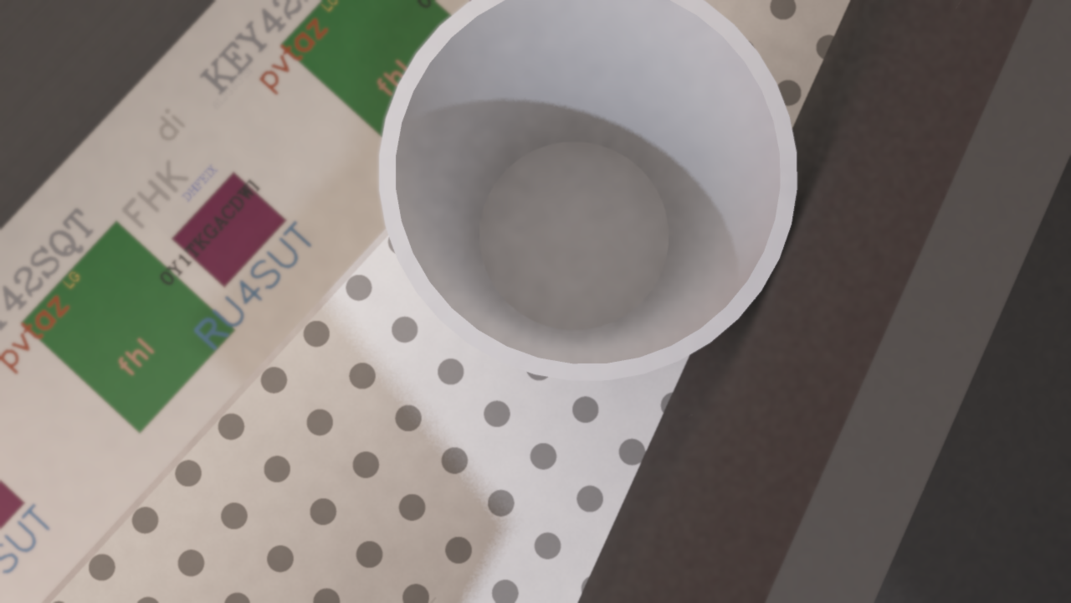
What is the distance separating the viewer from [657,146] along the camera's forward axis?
0.347 m

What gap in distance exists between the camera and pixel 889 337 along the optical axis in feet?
0.498

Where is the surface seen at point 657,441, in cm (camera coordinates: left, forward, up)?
(-2.8, 35.1, -3.3)

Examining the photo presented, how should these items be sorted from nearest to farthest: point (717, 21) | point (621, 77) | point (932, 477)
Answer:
point (717, 21), point (621, 77), point (932, 477)

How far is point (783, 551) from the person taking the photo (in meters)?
0.152

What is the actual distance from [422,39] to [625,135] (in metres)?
0.687

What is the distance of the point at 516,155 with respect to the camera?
1.204 ft

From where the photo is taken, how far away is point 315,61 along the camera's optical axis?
3.350 feet

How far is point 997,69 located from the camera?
6.14 inches

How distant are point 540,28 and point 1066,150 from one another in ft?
0.503

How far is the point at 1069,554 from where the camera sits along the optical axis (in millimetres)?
365

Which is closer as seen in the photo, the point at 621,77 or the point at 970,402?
the point at 621,77

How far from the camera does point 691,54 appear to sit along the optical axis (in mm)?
289

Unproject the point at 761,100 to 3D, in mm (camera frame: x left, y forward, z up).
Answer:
(-41, 273, 36)

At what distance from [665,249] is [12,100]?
621mm

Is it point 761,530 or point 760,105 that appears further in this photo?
point 760,105

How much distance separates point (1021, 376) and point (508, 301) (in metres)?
0.127
